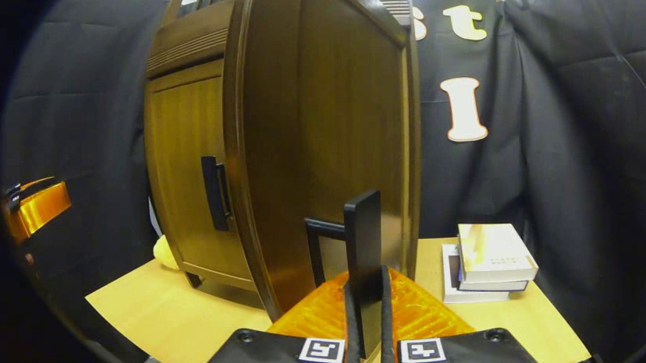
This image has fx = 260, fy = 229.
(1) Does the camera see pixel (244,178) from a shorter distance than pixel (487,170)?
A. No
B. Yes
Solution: B. Yes
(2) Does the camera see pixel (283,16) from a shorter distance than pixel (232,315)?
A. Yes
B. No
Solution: A. Yes
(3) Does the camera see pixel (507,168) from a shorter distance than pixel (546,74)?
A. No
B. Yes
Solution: A. No
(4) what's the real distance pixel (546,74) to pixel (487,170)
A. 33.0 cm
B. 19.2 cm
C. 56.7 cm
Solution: C. 56.7 cm
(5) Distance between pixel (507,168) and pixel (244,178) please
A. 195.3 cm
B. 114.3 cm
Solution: B. 114.3 cm
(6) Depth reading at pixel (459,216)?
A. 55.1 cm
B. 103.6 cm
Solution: B. 103.6 cm
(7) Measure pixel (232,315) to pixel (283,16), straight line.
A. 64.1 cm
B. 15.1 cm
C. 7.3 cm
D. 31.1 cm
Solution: A. 64.1 cm
